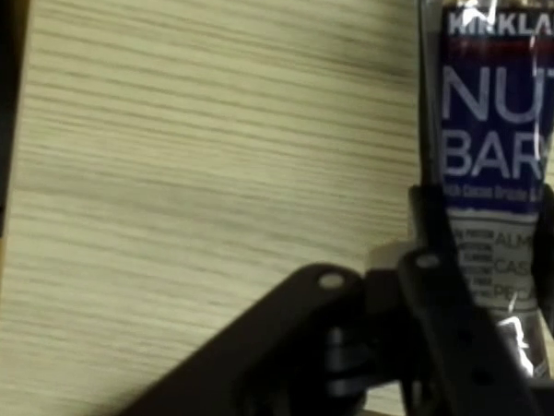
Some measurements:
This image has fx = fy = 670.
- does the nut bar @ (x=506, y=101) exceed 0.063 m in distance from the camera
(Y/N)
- Y
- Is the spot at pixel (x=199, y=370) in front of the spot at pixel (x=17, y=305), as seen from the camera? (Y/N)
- Y
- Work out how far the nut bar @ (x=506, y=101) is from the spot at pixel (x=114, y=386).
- ~0.160 m
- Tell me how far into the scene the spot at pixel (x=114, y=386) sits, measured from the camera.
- ~0.232 m
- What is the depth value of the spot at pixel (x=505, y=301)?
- ~0.148 m
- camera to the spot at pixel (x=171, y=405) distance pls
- ~0.094 m
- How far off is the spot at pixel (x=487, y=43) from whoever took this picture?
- ~0.131 m
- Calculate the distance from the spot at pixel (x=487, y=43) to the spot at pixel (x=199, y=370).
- ~0.083 m
